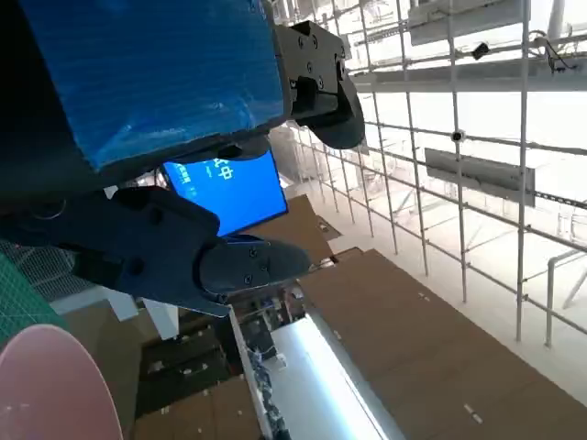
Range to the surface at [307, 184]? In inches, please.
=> around 212.4 in
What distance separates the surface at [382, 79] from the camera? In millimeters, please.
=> around 3772 mm
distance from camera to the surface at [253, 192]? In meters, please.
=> around 1.089 m
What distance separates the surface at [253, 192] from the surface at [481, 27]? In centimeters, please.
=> around 241.6 cm
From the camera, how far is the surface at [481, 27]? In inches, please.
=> around 99.4 in
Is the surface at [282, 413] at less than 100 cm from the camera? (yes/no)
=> no
